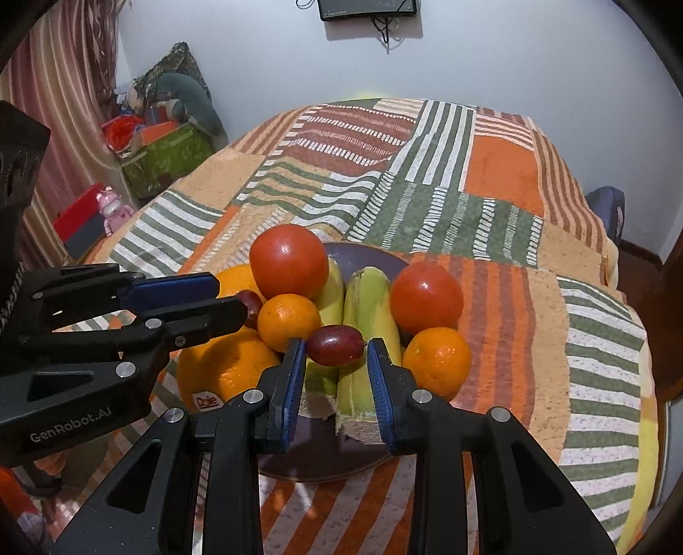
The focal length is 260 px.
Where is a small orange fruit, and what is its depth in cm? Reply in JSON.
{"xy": [288, 316], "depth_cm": 13.1}
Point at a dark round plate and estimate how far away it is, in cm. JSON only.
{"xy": [319, 455], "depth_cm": 12.5}
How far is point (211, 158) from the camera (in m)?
0.382
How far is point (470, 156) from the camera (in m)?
0.320
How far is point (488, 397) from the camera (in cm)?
13.2
